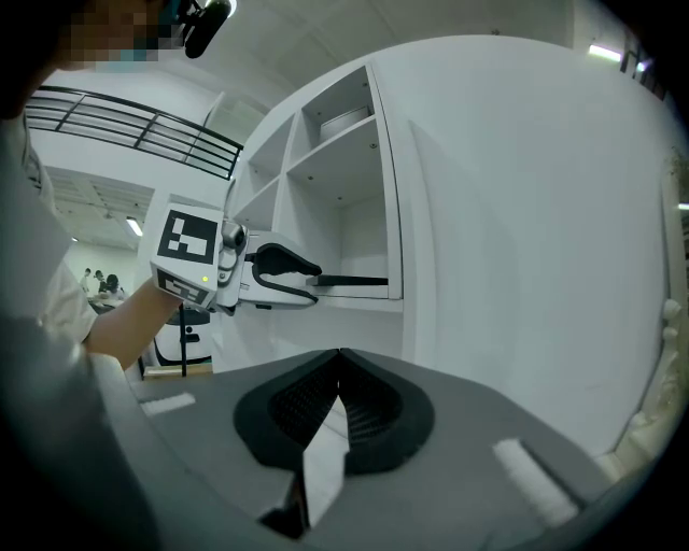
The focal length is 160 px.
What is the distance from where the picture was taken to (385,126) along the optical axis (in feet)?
0.693

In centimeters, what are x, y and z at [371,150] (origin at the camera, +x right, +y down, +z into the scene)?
(6.4, -26.6, 30.4)

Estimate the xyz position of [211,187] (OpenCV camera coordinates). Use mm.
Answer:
(-1801, -1163, 1734)

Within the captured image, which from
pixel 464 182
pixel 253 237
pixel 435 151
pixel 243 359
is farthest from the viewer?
pixel 243 359

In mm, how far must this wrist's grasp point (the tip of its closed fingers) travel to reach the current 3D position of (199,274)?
131

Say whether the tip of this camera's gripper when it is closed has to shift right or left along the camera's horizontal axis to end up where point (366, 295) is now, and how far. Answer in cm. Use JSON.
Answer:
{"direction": "right", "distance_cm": 3.8}

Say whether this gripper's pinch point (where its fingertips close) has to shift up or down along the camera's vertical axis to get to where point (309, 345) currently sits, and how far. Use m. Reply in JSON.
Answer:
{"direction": "down", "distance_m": 0.231}

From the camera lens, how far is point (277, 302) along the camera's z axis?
0.186 metres

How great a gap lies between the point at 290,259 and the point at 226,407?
0.677 feet

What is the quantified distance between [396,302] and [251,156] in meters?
0.903

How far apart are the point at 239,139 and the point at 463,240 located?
138.78 inches

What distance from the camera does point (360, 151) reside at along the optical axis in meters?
0.308

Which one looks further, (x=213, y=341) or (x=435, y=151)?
(x=213, y=341)

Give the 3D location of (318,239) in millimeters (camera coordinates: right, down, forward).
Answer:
(-71, -96, 467)

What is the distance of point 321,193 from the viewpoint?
475mm

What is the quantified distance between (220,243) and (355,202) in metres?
0.467

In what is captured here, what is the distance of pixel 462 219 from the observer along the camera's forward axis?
34.9 cm

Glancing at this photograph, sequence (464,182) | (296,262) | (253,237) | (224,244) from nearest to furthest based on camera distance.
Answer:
(224,244)
(253,237)
(296,262)
(464,182)

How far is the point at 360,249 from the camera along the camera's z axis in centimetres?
50.2

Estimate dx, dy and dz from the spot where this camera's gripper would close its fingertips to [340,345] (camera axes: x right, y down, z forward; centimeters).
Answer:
(0.1, 18.9, 40.0)

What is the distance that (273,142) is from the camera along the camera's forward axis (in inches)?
22.37

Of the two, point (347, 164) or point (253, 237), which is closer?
point (253, 237)

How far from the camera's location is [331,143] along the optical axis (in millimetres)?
290

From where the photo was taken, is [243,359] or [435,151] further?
[243,359]

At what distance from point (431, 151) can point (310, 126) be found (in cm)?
40.9

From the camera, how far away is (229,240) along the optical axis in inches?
6.07

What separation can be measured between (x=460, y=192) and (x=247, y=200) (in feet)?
2.783
